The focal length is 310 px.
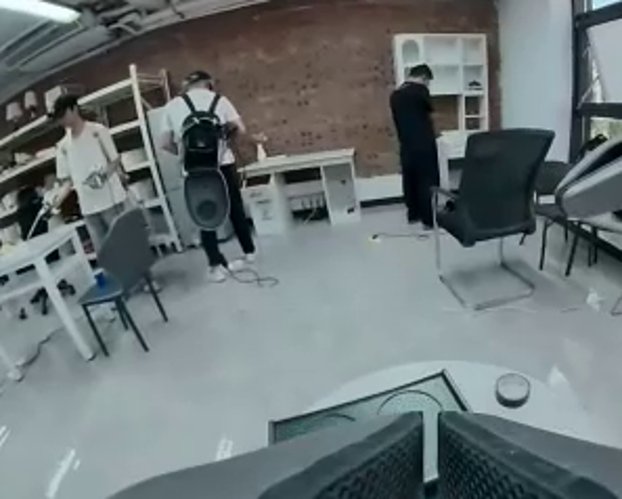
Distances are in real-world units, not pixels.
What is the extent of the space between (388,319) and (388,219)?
74.13 inches

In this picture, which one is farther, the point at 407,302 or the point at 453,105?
the point at 453,105

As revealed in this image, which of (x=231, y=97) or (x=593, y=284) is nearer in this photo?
(x=593, y=284)

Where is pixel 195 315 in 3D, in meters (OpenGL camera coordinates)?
(-0.872, -0.479, -2.451)

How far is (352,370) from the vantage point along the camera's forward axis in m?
1.546

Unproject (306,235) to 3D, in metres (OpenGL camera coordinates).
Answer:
(-0.049, 0.148, -3.544)

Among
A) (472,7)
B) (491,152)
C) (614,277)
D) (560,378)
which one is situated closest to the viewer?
(560,378)

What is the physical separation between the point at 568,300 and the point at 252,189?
10.589 ft

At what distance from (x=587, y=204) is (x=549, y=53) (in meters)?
3.413

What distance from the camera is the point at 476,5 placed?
9.802 feet

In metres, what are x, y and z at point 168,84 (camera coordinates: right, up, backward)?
(-1.888, 2.010, -3.902)

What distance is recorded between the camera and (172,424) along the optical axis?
1508mm

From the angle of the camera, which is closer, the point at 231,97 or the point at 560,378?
the point at 560,378

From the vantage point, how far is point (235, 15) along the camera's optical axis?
348.5 cm

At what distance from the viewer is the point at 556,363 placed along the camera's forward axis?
1.136 meters

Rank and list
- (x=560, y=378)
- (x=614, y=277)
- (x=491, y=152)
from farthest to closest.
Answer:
(x=614, y=277), (x=491, y=152), (x=560, y=378)

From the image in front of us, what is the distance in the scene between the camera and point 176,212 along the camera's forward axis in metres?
3.877

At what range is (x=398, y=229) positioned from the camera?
3156 millimetres

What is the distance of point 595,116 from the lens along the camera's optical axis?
2.032 meters

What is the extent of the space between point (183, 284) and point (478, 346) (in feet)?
8.551

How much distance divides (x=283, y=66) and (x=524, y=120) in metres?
2.943

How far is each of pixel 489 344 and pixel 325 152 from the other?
317.4cm

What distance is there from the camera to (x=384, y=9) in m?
3.219
